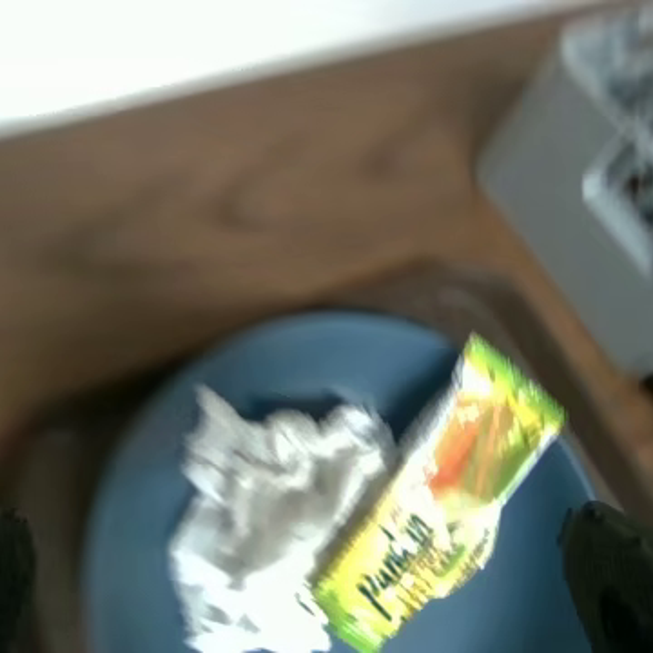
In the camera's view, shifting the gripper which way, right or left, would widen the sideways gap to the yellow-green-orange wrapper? left
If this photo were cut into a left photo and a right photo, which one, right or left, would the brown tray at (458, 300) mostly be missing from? left
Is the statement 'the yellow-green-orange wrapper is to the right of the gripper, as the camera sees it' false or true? true
